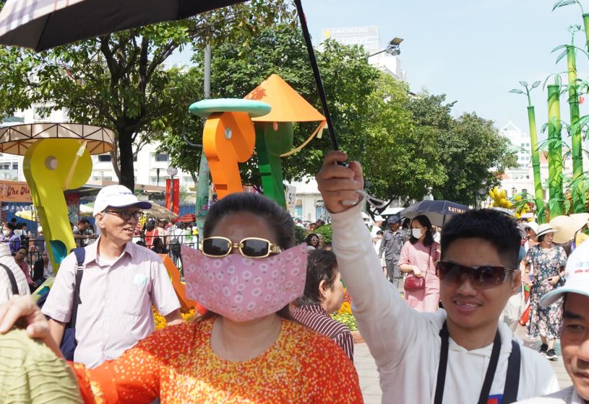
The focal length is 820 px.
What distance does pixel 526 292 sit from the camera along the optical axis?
1120cm

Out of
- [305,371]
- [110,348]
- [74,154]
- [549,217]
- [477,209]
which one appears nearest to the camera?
[305,371]

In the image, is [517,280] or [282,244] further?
[517,280]

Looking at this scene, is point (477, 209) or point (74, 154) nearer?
point (477, 209)

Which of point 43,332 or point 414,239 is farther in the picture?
point 414,239

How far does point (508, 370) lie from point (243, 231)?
2.82ft

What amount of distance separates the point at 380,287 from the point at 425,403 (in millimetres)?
361

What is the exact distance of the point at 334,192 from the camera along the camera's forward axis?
2.27 m

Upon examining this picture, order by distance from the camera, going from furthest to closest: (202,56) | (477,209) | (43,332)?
(202,56)
(477,209)
(43,332)

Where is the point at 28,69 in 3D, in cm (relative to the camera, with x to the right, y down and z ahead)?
(-520, -259, 1653)

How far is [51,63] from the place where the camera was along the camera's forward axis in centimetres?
1690

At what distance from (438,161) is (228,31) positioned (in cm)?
3739

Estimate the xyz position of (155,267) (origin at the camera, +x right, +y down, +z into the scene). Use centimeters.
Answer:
(-81, 38, 487)

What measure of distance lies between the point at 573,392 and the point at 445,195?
52.4 m

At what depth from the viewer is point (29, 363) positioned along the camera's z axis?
1.61 meters

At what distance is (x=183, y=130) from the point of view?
754 inches

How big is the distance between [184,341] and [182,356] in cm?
5

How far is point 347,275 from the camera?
2366 mm

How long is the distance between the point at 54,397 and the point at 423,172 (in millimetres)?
47133

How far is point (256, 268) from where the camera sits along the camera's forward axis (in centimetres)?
211

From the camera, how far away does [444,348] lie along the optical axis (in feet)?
7.84

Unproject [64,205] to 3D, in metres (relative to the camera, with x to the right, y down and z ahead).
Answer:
(-2.51, 0.04, 9.19)

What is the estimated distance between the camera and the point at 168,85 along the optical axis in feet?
60.5
